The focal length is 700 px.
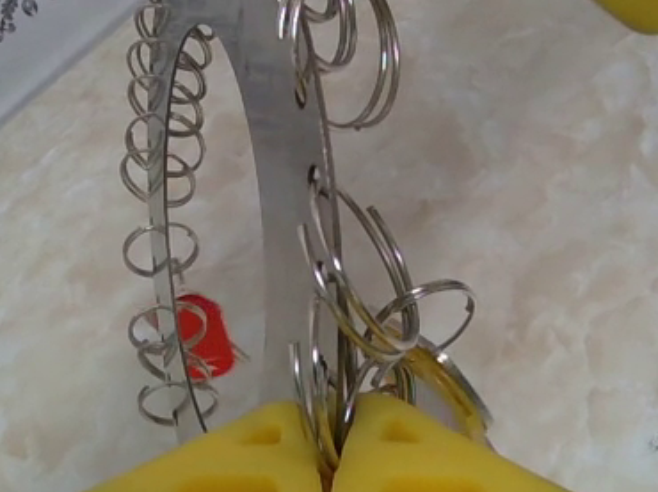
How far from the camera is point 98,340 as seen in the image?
37.5 cm

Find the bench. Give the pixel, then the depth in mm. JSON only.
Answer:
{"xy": [619, 286], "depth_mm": 309}

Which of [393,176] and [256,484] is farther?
[393,176]

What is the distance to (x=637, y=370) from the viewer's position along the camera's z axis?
0.937 ft

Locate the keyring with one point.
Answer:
[260, 91]

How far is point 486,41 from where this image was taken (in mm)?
430

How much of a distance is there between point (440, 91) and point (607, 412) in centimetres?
21.2

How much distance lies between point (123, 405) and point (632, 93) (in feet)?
1.015

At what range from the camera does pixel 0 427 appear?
14.11 inches

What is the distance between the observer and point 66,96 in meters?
0.529

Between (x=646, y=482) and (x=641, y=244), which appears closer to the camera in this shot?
(x=646, y=482)

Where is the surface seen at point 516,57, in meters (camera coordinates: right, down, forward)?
(0.113, -0.114, 0.415)

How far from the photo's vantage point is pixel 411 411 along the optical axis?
8.9 centimetres

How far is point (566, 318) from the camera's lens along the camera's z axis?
30.8 centimetres

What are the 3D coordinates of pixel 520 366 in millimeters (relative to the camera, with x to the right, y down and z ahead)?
(81, 50, 301)

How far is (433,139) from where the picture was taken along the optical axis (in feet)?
1.293

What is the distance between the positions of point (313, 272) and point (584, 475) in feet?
0.707

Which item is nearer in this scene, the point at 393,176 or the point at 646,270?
the point at 646,270

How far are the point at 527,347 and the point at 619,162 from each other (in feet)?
0.370
